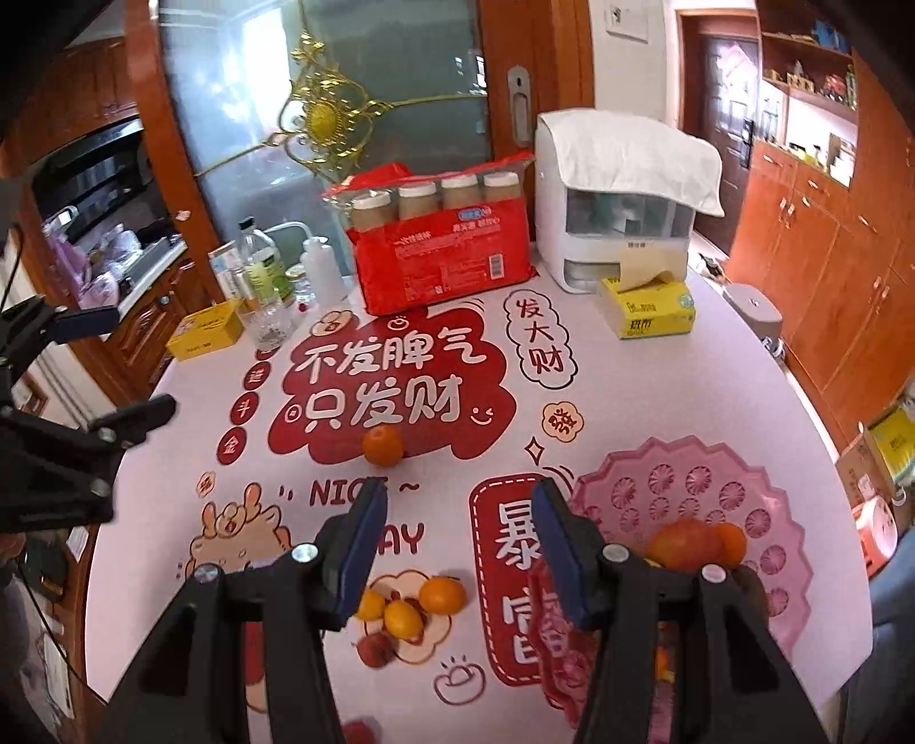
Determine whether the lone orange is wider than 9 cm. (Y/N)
N.

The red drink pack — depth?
49.6 cm.

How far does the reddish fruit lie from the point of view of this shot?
22.7 cm.

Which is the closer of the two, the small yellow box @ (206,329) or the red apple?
The red apple.

